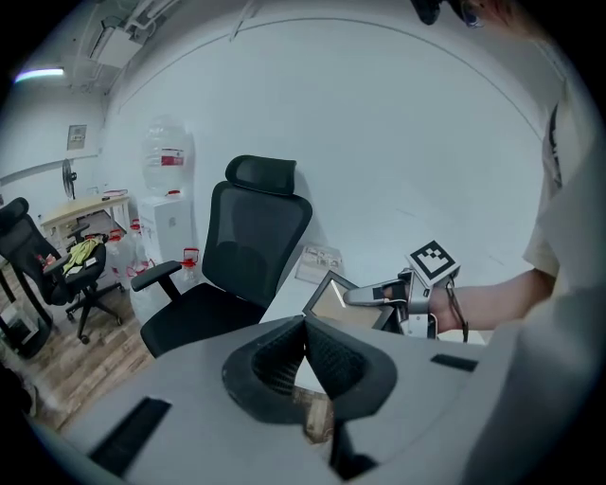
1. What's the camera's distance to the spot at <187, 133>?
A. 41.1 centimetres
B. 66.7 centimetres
B
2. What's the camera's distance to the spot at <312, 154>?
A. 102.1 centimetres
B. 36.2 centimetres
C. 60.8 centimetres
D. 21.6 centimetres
C
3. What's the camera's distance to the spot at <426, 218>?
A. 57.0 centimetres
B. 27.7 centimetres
A
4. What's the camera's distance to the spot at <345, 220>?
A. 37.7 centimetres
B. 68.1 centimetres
B
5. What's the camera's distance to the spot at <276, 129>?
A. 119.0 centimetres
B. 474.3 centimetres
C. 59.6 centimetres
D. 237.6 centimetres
C
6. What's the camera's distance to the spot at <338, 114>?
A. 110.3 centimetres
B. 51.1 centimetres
B
